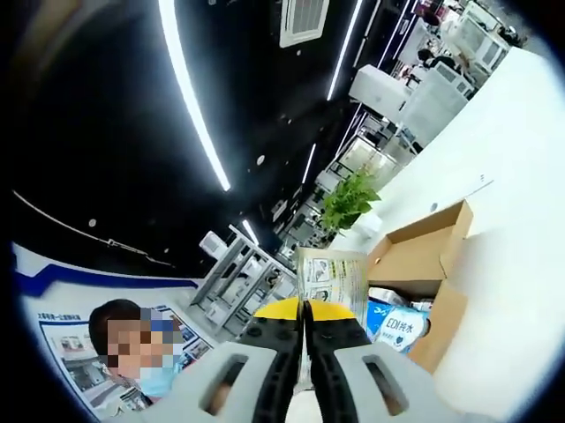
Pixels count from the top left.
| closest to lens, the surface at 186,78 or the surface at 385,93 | The surface at 186,78 |
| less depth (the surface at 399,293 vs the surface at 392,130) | The surface at 399,293 |
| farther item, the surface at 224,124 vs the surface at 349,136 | The surface at 349,136 |
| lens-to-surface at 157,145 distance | 1.52 m |
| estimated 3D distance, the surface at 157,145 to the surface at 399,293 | 2.34 m |
